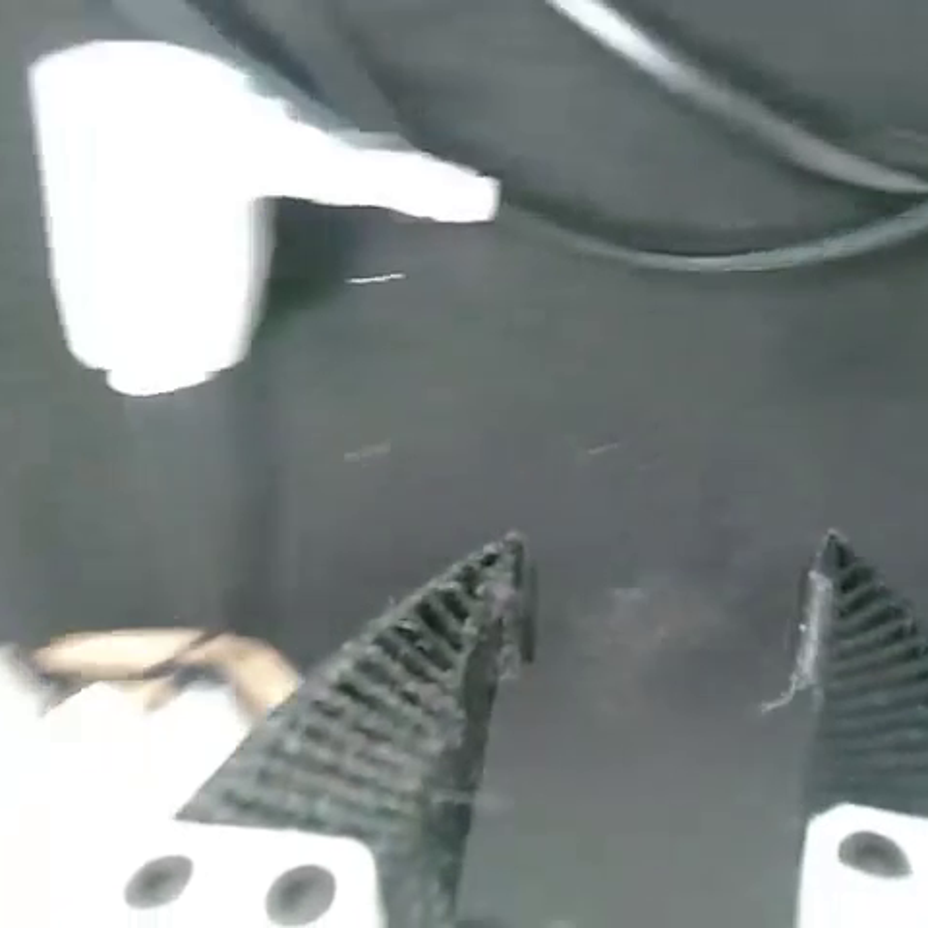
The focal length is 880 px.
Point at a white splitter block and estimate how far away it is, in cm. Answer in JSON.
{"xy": [153, 215], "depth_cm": 15.5}
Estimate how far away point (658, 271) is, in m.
0.163
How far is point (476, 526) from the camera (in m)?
0.189
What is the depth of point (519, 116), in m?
0.151
